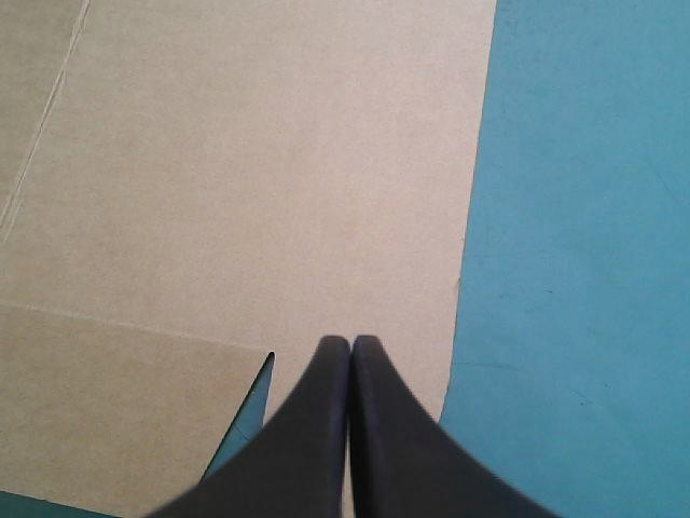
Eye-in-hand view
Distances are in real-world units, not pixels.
how far is it point column 535, row 91 to point column 604, row 98

4.5 cm.

If you stretched a string from point column 221, row 267 straight to point column 629, row 328, how long would it be?

24.3 cm.

From where this photo was taken, how far away is the box at column 238, row 162?

34.3 cm.

